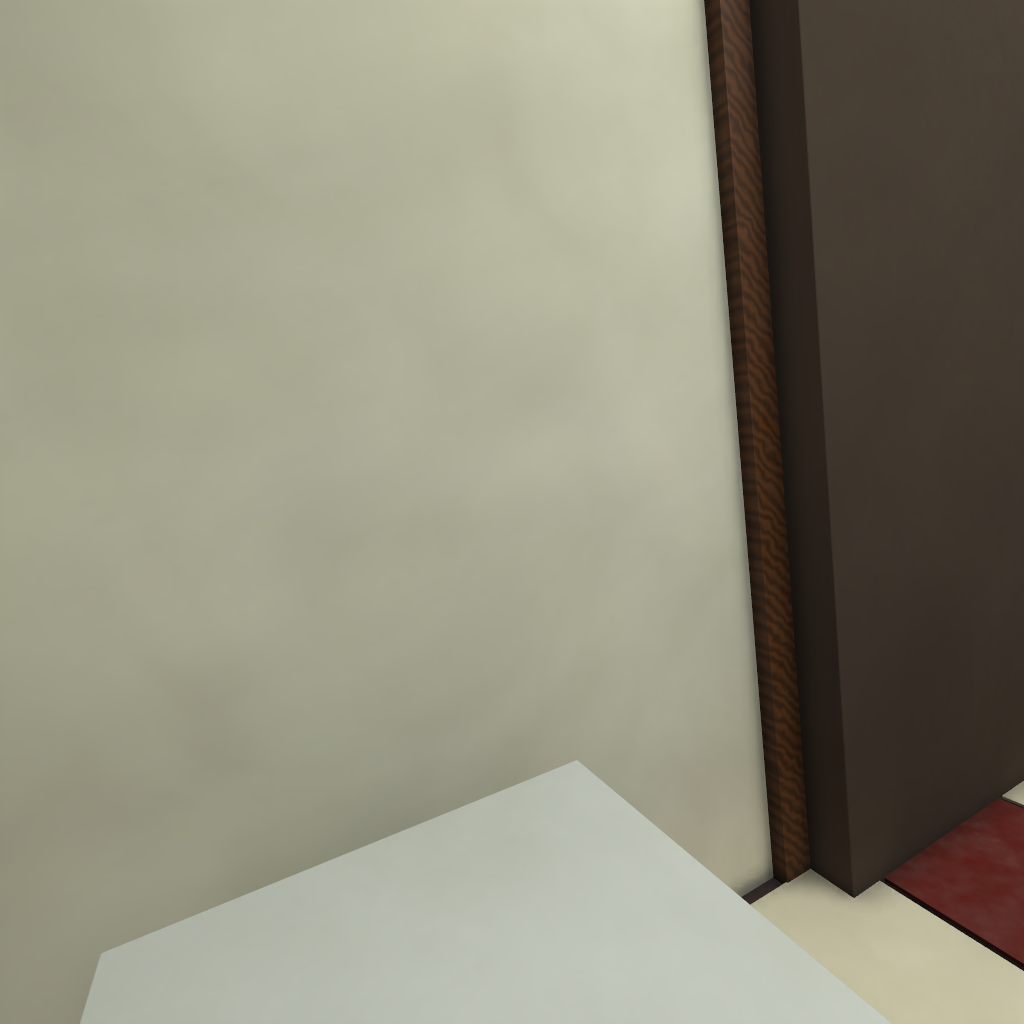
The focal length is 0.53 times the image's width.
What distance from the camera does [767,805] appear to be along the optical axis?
1.00m

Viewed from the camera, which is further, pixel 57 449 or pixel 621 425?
pixel 621 425

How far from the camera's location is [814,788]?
3.214ft

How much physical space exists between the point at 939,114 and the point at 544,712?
115.8cm

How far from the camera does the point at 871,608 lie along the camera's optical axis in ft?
3.03

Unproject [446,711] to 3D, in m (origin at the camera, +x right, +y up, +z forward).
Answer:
(-0.085, -0.258, 0.733)

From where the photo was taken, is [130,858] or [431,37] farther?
[431,37]

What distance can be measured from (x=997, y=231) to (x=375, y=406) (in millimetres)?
1168

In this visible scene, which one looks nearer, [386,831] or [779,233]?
[386,831]

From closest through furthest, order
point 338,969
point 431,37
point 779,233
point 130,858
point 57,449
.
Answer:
point 338,969, point 57,449, point 130,858, point 431,37, point 779,233

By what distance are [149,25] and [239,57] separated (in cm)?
8.1

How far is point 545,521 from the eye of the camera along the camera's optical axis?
781mm

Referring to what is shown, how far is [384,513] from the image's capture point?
0.69 m

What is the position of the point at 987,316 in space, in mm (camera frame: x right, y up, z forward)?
(864, 355, 1027)

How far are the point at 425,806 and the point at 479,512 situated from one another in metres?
0.38

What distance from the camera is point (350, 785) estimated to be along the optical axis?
68.4 cm

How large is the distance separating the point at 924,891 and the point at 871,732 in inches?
10.93

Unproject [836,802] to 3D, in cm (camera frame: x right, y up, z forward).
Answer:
(54.2, -48.5, 94.4)

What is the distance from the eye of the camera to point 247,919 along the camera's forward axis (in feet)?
1.22

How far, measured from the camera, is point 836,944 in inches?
34.13

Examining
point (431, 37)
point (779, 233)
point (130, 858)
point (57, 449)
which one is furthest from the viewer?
point (779, 233)

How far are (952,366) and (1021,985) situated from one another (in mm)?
930

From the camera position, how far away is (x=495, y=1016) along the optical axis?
11.35 inches
